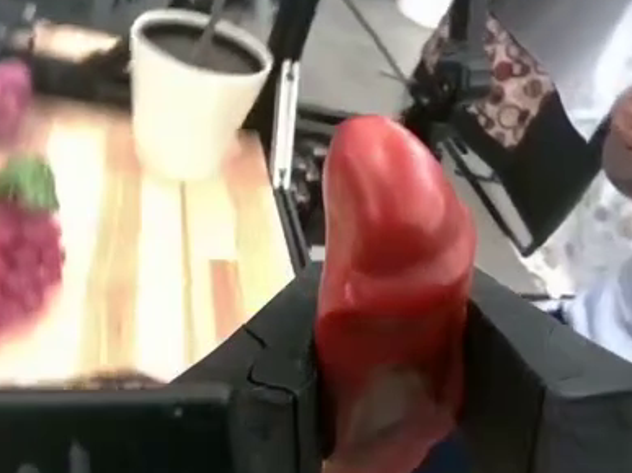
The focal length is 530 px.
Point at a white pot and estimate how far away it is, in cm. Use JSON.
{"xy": [191, 100], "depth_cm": 48.2}
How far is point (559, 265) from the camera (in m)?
2.31
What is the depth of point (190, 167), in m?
0.54
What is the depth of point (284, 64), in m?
0.62
